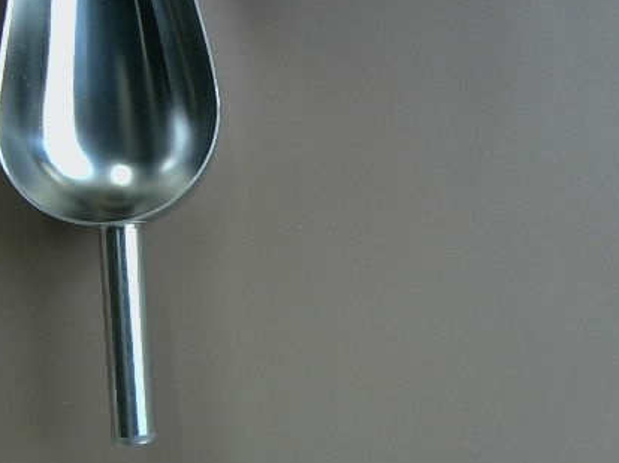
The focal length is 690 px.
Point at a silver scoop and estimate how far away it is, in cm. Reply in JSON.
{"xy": [105, 100], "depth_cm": 30.9}
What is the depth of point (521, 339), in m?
0.345
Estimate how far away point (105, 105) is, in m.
0.309
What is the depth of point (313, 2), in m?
0.325
